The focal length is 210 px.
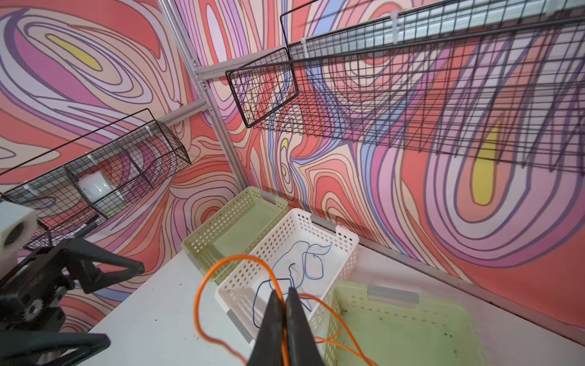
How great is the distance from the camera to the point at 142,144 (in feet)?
2.037

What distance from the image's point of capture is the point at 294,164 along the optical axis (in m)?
0.640

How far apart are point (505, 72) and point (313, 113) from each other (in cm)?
31.2

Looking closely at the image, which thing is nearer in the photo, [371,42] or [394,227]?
[371,42]

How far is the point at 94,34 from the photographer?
20.34 inches

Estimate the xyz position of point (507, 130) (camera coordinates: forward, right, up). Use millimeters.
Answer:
(282, 312, 67)

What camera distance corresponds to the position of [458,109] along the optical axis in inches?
12.04

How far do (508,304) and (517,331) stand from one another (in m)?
0.052

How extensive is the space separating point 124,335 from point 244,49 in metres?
0.766

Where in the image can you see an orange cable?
(196, 304)

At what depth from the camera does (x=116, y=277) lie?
0.245 meters

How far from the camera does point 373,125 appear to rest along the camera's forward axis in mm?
408

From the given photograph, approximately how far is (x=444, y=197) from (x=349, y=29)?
327 millimetres

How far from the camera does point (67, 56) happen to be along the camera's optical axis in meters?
0.492

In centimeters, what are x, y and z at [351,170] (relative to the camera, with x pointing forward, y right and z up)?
(50.2, 17.3, 2.6)

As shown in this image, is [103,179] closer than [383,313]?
No

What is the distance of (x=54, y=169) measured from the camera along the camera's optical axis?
1.617ft
